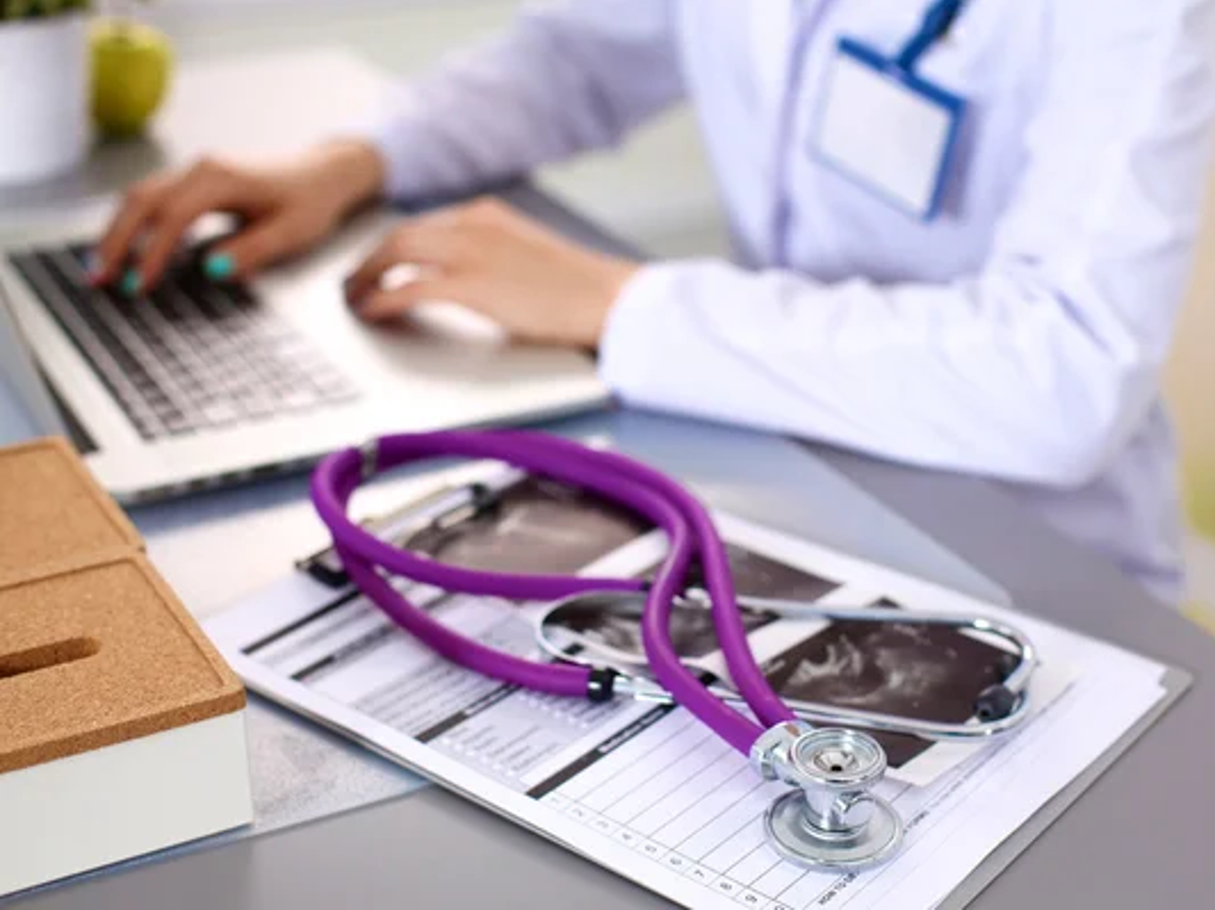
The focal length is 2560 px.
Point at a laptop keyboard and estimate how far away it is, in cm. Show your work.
Location: (183, 347)
Edge pixels: (14, 265), (343, 402)
Size in the image = √((343 - 14)² + (402 - 265)²) = 356 px
Physical size ≈ 18.9 cm
Distance from the camera = focal length · physical size / size in the image = 2560 · 18.9 / 356 = 135.9 cm
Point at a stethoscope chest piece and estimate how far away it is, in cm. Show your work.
Location: (833, 803)
Edge pixels: (828, 730), (840, 870)
Size in the image = √((840 - 828)² + (870 - 730)²) = 141 px
Physical size ≈ 5.5 cm
Distance from the camera = focal length · physical size / size in the image = 2560 · 5.5 / 141 = 99.9 cm
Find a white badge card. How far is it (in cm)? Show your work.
Location: (887, 128)
Edge pixels: (835, 58), (942, 206)
Size in the image = √((942 - 835)² + (206 - 58)²) = 183 px
Physical size ≈ 10.3 cm
Distance from the camera = focal length · physical size / size in the image = 2560 · 10.3 / 183 = 144.1 cm
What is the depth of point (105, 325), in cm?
139.3
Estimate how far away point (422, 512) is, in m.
1.200
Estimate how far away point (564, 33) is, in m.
1.724
